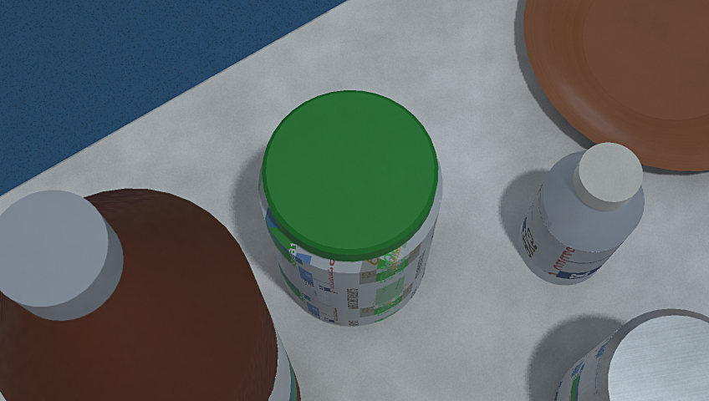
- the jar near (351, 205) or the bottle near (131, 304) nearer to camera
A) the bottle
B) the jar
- A
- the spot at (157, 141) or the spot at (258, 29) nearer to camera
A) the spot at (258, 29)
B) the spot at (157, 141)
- B
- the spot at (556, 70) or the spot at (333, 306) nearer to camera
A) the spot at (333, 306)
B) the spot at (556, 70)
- A
